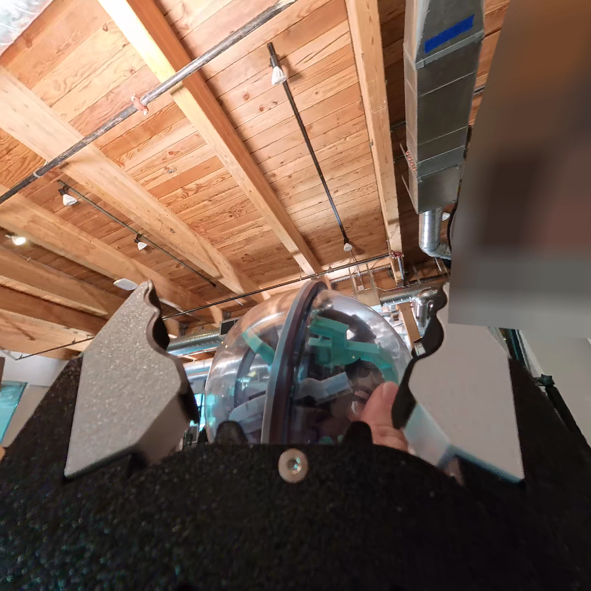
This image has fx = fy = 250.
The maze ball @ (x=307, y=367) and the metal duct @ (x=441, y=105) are 2.0 m apart.
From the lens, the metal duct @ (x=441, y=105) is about 1.5 m away.
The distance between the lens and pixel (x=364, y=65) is 1.6 m.
